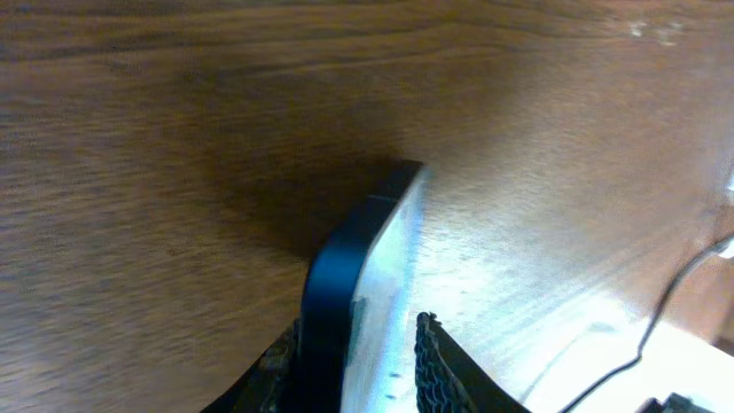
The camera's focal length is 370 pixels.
Work out how far the spot at pixel column 599, row 336 is from the camera's viewpoint. A rough figure will do.
Answer:
About 29 cm.
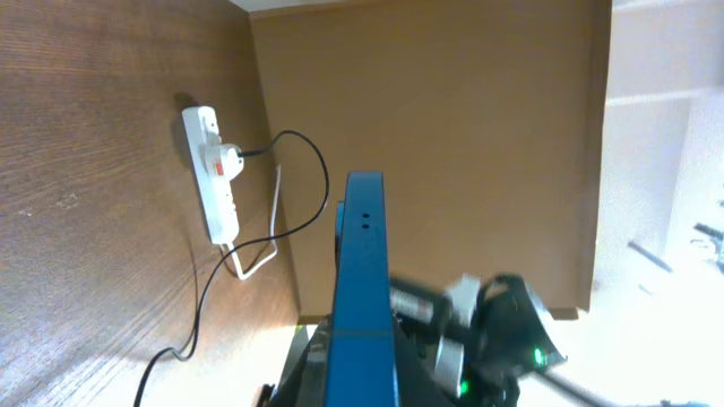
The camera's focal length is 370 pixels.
Work out how far the spot at pixel column 682, row 388 is from the camera's viewpoint. A rough figure will do.
Answer:
About 273 cm.
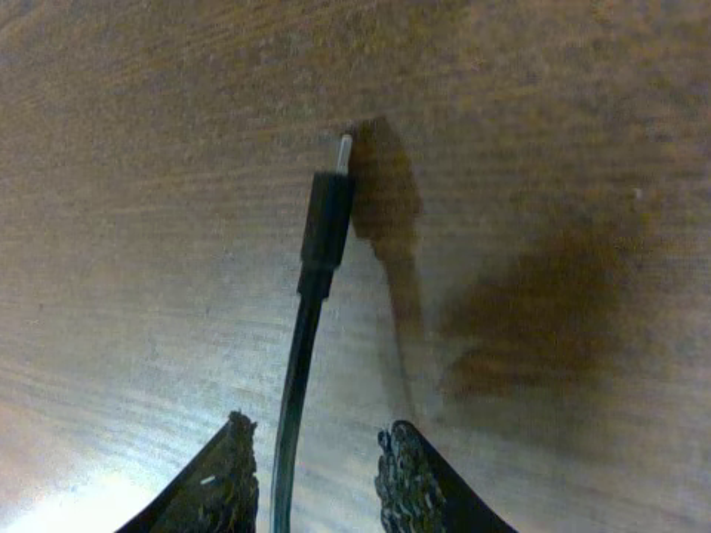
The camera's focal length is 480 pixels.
Work out how far the spot at pixel column 242, row 89 is from the camera's viewpoint. A rough figure will do.
Answer:
About 11 cm.
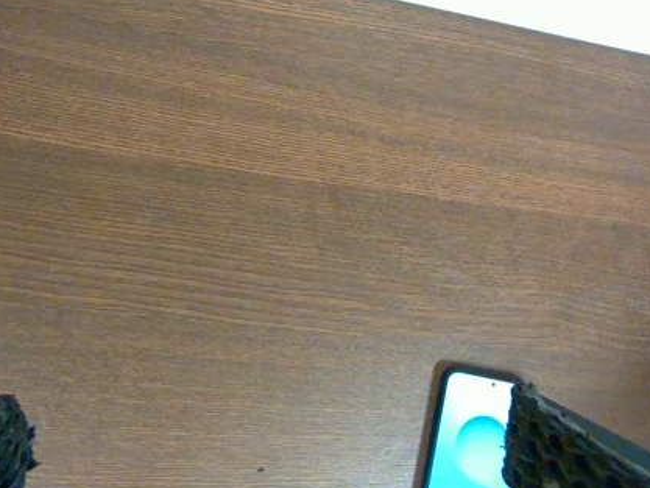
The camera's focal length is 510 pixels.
Work out how far the spot at pixel column 150, row 323 is from the camera's viewpoint. A rough figure will do.
Answer:
About 32 cm.
